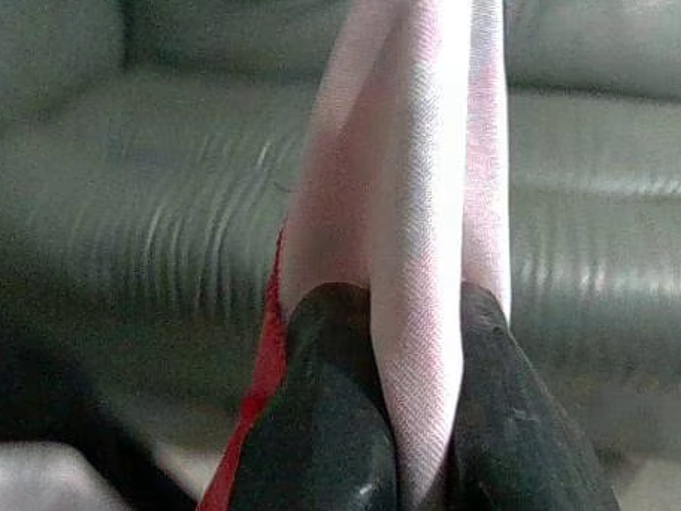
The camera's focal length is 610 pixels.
**point (650, 168) vs point (541, 262), which is further away**
point (650, 168)

**quick q: point (568, 190) farther from cam than point (411, 462)?**
yes

**What is the depth value of point (205, 48), in m? Number only.**
0.944

**So how far away from us is point (583, 277) in this picture, in m? Number only.**
0.607

**How far does the camera sit from point (645, 76), in m? Number only.**
0.899

**How much distance lies between point (541, 262) and point (645, 76), point to point, in m? Number only.**
0.465

